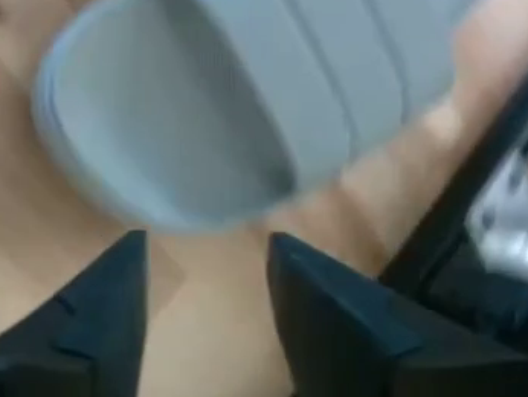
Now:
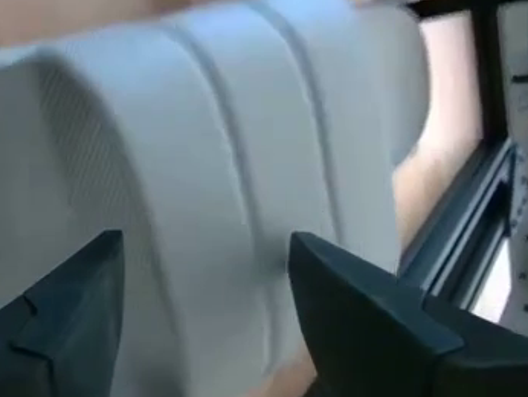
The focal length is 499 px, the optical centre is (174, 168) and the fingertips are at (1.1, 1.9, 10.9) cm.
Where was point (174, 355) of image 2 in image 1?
[283, 159]
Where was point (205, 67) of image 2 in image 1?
out of view
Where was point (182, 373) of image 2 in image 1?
[291, 167]
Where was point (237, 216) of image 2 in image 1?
[314, 70]
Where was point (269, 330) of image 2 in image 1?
[350, 133]
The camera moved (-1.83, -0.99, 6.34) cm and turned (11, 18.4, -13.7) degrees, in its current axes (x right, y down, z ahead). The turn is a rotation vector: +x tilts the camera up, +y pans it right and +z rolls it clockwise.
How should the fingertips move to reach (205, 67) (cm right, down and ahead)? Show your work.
In image 1: out of view, so can't triangulate
Estimated depth ≈ 9.8 cm
Right of the camera = (x - centre x) · depth / focal length = (205 - 174) · 9.8 / 499 = 0.6 cm
Down from the camera = (y - centre y) · depth / focal length = (67 - 168) · 9.8 / 499 = -2.0 cm
From the fingertips = (right, down, depth) - fingertips = (0.6, -2.0, 9.8) - (1.1, 1.9, 10.9) = (-0.5, -3.9, -1.1) cm
Would closing now pinch that exact spot? no
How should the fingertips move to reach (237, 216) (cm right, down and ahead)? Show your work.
In image 1: (314, 70)
Lens distortion: small
Corrected for the turn = (314, 70) rotated by (-11, -18.4, 13.7) degrees = (157, 184)
Disparity in x = 157 - 237 = -80 px
Pixels from centre = 157 - 174 = -17 px
Depth = (focal length · move right - pixels from centre · move ahead) / disparity = (499 · (-1.83) - (-17) · 6.34) / (-80) = (-913.17 - (-107.78)) / (-80) = -805.39 / (-80) = 10.1 cm
Right of the camera = (x - centre x) · depth / focal length = (237 - 174) · 10.1 / 499 = 1.3 cm
Down from the camera = (y - centre y) · depth / focal length = (216 - 168) · 10.1 / 499 = 1.0 cm
From the fingertips = (right, down, depth) - fingertips = (1.3, 1.0, 10.1) - (1.1, 1.9, 10.9) = (0.2, -0.9, -0.8) cm
Would closing now pinch that exact spot? maybe
